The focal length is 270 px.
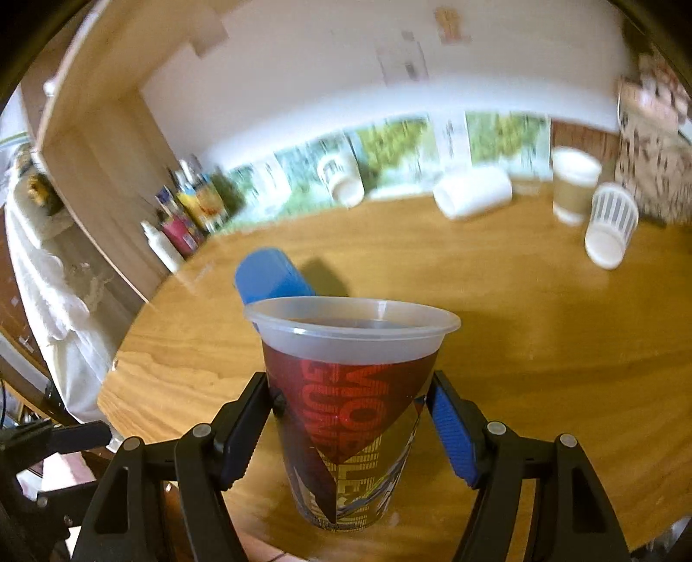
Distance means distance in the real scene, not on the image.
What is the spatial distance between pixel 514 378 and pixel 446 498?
104 mm

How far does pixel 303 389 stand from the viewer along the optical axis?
8.0cm

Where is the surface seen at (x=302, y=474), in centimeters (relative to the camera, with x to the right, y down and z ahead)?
(-2.0, 6.9, 9.3)

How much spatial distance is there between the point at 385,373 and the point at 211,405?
247 millimetres

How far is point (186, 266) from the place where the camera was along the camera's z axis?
49.2cm

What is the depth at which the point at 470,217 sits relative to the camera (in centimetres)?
30.7

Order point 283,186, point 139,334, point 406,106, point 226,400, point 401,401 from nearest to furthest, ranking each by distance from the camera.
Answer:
point 401,401, point 226,400, point 406,106, point 139,334, point 283,186

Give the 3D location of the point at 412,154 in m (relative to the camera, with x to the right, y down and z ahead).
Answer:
(0.111, -0.269, 0.413)

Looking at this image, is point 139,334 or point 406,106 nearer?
point 406,106

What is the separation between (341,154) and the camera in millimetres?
411

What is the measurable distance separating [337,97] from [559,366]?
1.590ft

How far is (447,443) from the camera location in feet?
0.269

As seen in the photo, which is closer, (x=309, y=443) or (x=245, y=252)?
(x=309, y=443)

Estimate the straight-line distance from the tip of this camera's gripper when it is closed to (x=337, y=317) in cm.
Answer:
3.2

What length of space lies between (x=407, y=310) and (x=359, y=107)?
1.344 feet

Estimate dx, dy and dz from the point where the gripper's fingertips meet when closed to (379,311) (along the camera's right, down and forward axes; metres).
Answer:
(0.014, -0.033, 0.009)

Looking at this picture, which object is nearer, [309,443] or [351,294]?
[309,443]

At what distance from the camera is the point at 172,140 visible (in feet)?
1.456

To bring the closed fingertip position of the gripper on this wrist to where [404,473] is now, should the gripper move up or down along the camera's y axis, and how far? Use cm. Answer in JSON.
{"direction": "down", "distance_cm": 8.2}

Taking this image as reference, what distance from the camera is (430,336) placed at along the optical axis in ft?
0.264

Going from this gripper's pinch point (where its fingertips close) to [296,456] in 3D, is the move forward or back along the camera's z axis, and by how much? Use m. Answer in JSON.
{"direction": "back", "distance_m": 0.037}

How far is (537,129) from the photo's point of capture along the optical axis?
292mm

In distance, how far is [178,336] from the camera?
0.342 metres

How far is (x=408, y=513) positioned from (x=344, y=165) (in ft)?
1.462

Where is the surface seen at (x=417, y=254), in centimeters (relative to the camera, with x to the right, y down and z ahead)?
(7.6, -5.8, 29.4)

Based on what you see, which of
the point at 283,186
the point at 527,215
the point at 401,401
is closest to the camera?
the point at 401,401

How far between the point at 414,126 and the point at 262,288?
366 mm
